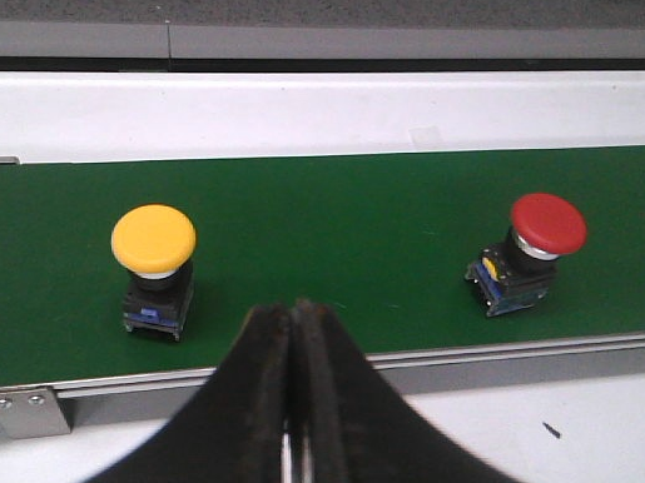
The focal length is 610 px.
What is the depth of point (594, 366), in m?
0.428
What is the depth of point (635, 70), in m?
0.641
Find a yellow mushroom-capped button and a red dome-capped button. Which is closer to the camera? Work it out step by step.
Yellow mushroom-capped button: at (153, 239), depth: about 28.9 cm
Red dome-capped button: at (545, 219), depth: about 32.7 cm
Depths: 28.9 < 32.7
Answer: yellow mushroom-capped button
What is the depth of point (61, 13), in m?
0.496
